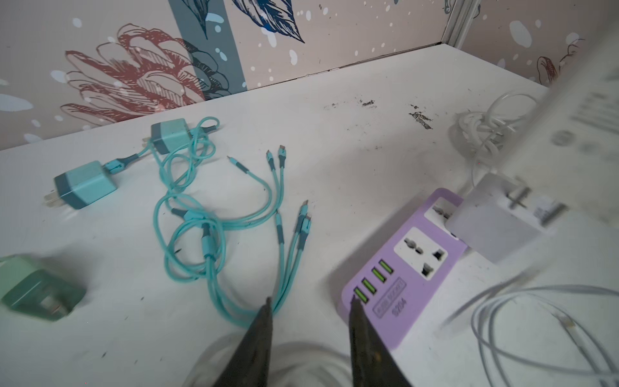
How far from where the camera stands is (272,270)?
208 mm

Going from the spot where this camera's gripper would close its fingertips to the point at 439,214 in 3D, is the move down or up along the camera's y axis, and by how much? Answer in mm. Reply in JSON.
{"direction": "up", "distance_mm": 27}

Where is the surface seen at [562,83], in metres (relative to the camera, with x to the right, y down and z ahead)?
(0.088, -0.034, 0.075)

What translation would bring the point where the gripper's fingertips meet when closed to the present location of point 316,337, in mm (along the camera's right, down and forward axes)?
(7, 61, 80)

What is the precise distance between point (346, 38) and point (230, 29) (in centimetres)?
25.3

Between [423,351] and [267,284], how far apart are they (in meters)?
0.135

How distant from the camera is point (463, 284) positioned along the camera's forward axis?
7.80 inches

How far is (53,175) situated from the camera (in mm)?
292

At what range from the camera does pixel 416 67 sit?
47.7 cm

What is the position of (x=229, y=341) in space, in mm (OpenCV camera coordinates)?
(-63, 114, 174)

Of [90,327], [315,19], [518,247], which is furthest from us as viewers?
[315,19]

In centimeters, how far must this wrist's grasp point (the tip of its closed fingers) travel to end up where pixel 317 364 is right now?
10.1

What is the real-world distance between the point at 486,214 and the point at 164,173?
0.319 meters

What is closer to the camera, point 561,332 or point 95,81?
point 561,332

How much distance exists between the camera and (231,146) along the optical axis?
1.059ft

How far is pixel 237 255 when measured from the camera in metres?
0.219

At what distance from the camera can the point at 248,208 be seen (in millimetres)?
254

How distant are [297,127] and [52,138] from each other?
387mm

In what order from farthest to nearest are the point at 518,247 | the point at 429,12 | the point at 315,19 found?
1. the point at 429,12
2. the point at 315,19
3. the point at 518,247

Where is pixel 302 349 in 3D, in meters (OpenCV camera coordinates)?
(-0.005, 0.117, 0.169)

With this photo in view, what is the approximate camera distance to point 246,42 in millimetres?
419

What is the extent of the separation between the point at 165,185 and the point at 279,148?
150 mm

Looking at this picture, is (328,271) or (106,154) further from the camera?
(106,154)

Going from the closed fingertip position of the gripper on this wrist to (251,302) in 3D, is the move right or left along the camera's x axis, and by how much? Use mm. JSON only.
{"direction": "left", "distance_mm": 49}

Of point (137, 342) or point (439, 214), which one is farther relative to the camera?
point (439, 214)

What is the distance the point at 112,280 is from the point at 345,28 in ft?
1.849

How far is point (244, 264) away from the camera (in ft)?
0.696
